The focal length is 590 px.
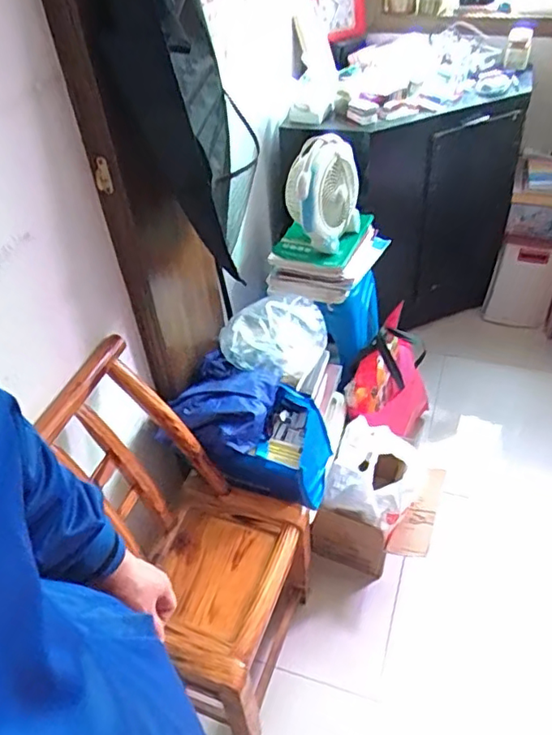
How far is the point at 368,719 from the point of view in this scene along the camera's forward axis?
1292 millimetres

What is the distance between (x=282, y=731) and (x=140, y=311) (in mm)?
976

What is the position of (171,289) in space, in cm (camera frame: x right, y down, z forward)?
(-21.2, -15.9, 119.9)

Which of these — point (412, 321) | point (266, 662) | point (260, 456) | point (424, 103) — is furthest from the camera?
point (412, 321)

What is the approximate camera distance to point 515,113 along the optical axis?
5.350ft

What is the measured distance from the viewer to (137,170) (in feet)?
3.075

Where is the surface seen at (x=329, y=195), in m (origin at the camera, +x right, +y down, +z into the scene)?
(0.122, -0.397, 1.357)

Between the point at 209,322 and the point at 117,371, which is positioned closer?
the point at 117,371

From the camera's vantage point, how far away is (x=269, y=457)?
121.6 cm

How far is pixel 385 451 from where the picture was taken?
1471 millimetres

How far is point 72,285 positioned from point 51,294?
0.046m

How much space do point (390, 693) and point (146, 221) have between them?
45.40 inches

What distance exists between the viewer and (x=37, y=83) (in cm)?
80.5

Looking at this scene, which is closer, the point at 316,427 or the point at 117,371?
the point at 117,371

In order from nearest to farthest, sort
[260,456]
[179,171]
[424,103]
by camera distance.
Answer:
[179,171] → [260,456] → [424,103]

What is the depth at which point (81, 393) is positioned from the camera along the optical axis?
101.0 cm

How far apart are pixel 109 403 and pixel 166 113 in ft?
1.813

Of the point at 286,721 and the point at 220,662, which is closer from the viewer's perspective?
the point at 220,662

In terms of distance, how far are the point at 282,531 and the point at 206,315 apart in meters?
0.517

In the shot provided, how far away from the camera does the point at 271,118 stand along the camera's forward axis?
155.5 centimetres

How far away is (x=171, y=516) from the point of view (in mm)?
1213

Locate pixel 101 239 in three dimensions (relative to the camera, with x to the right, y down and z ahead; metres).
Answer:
(-0.298, -0.219, 1.008)

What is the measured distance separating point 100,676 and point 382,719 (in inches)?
46.19
